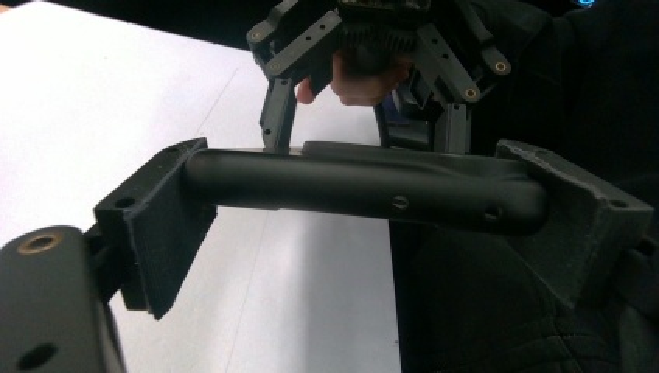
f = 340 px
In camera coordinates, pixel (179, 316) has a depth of 21.4 centimeters.
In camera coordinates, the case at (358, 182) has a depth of 8.0 centimeters.
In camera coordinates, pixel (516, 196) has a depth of 7.7 centimeters.
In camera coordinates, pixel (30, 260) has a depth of 6.0 centimeters.
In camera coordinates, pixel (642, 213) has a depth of 6.6 centimeters.
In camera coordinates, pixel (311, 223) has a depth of 29.5 centimeters.
